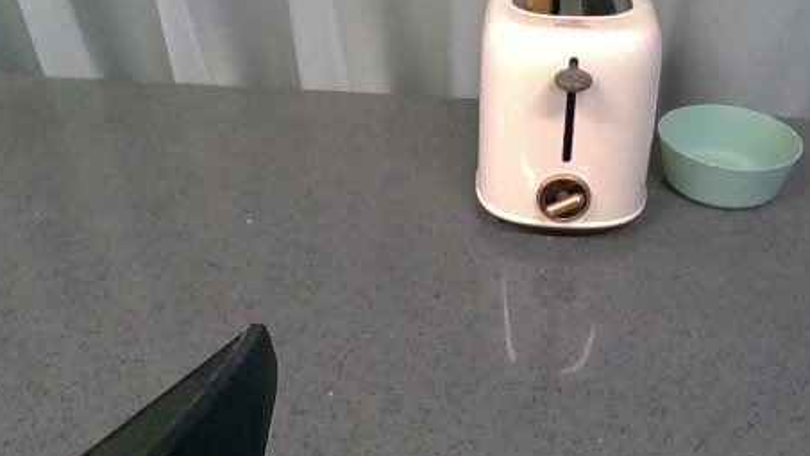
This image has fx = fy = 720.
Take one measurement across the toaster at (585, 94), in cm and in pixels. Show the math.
Real size ~ 12.3 cm
Edges: (479, 90), (654, 97)
Size in pixels = sqrt((654 - 479)**2 + (97 - 90)**2) = 175 px
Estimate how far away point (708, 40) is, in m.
0.72
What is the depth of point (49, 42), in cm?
79.4
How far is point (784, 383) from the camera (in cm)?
42.9
